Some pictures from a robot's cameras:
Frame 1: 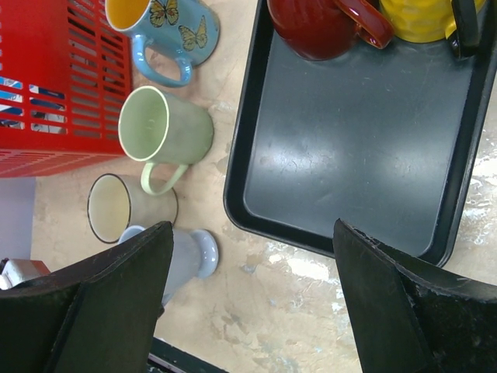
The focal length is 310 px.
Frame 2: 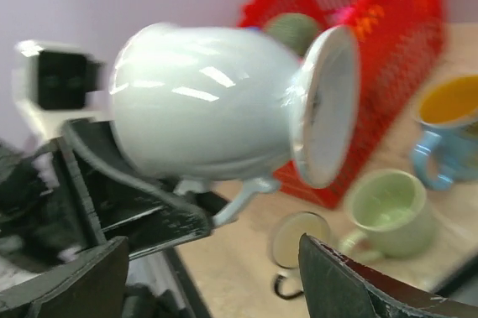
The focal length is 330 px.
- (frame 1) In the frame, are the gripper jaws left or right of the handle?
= right
